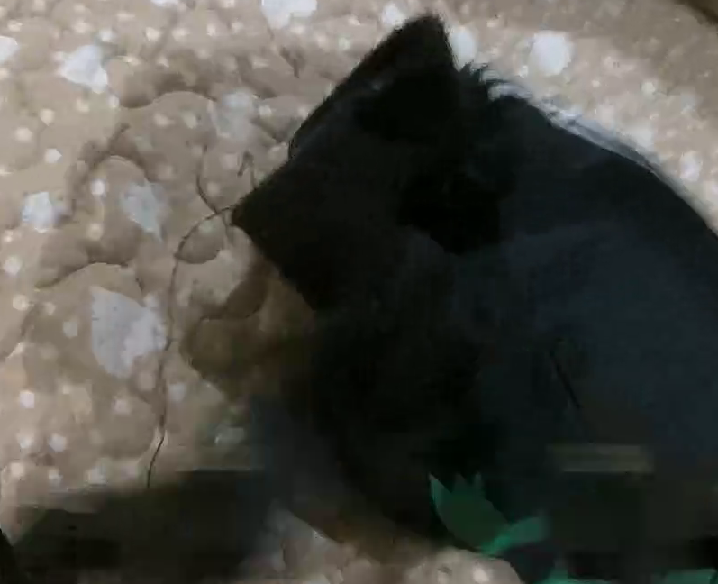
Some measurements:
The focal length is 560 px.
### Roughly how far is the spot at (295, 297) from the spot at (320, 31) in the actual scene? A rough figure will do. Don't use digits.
Seven centimetres

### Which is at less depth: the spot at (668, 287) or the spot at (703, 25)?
The spot at (668, 287)

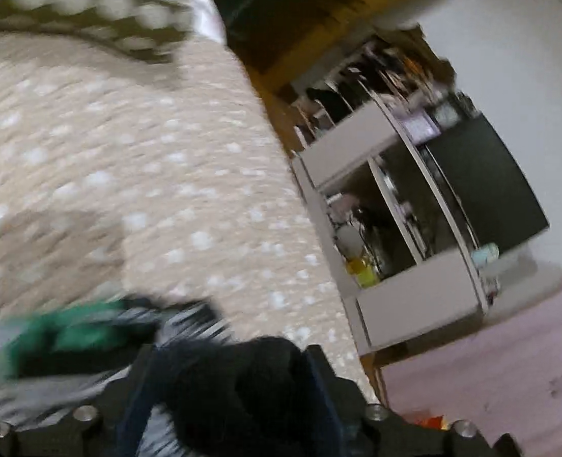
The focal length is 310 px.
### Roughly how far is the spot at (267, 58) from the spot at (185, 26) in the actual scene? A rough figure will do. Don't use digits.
Two hundred fifty-two centimetres

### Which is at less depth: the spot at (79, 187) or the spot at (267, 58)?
The spot at (79, 187)

